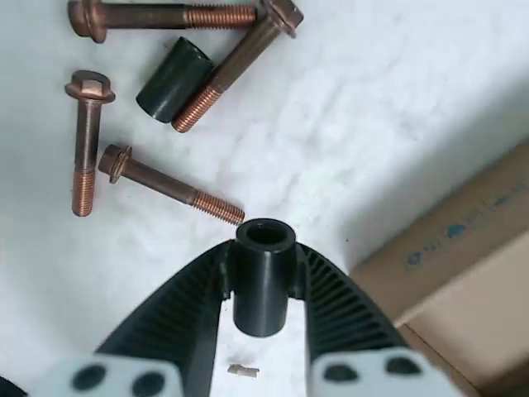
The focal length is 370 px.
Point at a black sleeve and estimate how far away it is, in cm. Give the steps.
Pixel: (264, 285)
Edge pixels: (263, 218), (263, 337)
Span in the image = 337 - 218 = 119 px
True span ≈ 4.2 cm
Depth = focal length × true span / span in the image = 370 × 4.2 / 119 = 13.1 cm
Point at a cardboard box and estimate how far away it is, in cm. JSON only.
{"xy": [461, 270], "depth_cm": 15.5}
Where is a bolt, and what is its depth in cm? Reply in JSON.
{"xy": [240, 62], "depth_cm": 15.2}
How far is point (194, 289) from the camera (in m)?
0.11
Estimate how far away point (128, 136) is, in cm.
17.8
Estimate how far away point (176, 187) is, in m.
0.18
